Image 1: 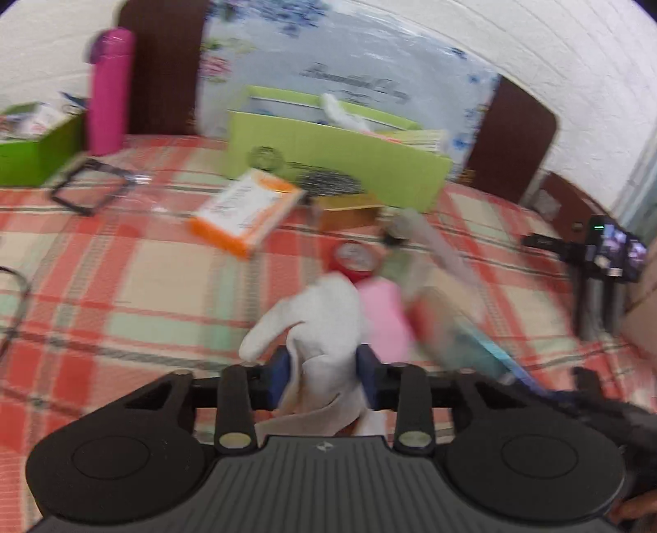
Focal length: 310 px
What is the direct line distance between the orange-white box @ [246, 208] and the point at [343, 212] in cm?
9.8 cm.

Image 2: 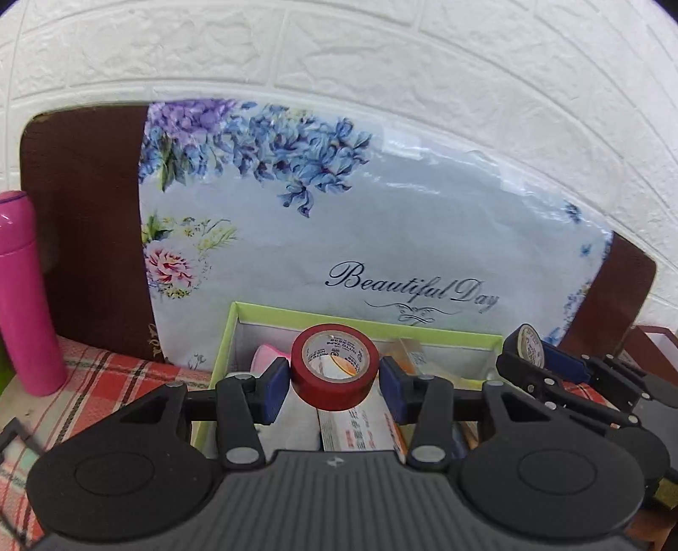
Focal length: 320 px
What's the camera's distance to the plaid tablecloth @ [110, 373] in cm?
25.8 cm.

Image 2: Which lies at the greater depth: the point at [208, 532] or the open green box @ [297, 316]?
The open green box @ [297, 316].

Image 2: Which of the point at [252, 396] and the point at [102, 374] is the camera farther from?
The point at [102, 374].

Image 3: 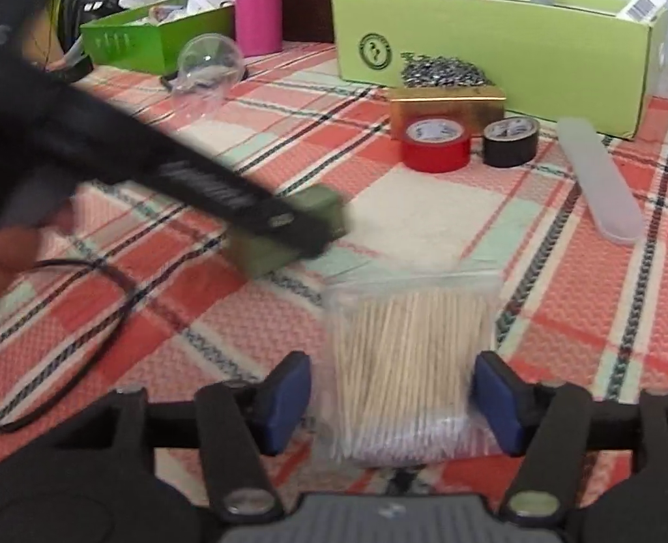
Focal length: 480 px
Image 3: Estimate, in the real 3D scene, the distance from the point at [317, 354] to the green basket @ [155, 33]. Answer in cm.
53.3 cm.

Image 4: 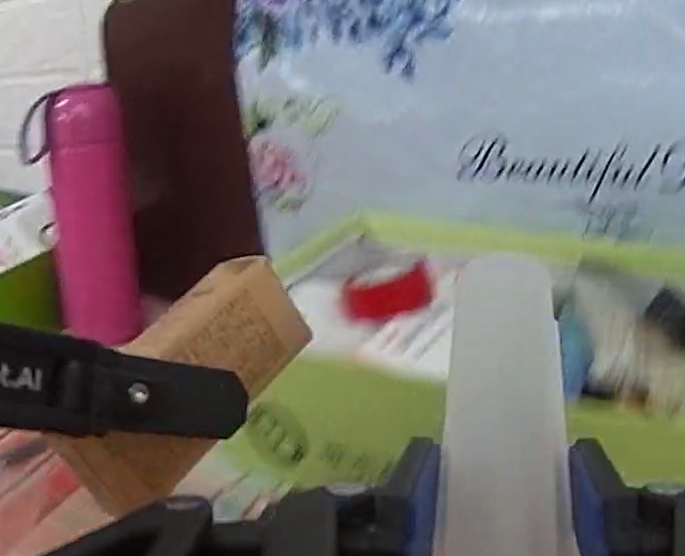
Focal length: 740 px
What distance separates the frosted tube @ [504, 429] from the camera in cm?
14.4 cm.

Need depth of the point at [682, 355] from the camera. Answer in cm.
30.2 cm.

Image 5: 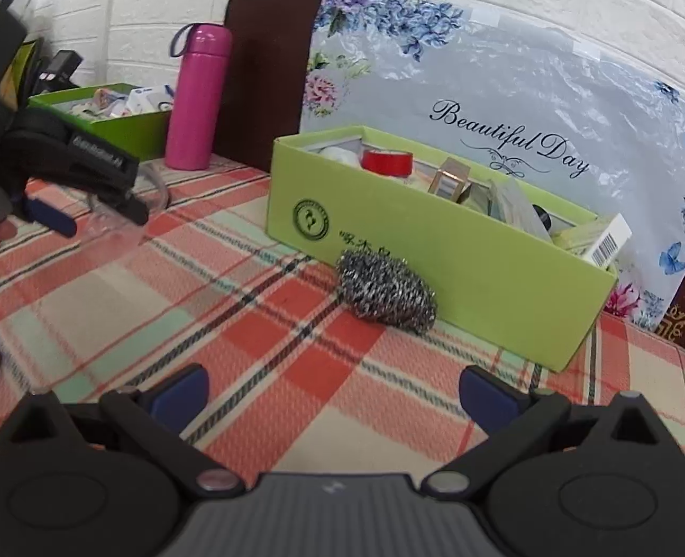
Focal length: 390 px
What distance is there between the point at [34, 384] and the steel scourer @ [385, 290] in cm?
23.0 cm.

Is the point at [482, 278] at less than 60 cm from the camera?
Yes.

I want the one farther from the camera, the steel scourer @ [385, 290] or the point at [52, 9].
The point at [52, 9].

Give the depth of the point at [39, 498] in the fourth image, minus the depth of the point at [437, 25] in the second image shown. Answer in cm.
21.9 cm.

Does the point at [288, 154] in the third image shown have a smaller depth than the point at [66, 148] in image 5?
No.

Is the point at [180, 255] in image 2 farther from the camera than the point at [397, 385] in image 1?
Yes.

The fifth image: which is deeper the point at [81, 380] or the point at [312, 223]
The point at [312, 223].

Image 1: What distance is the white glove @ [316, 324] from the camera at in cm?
14.4 cm.

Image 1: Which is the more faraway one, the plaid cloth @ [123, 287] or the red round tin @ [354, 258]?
The red round tin.

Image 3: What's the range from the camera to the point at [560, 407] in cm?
8.0 cm.

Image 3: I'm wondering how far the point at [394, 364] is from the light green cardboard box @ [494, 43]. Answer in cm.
28.4 cm.

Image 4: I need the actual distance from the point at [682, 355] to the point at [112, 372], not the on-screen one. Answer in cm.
25.2 cm.

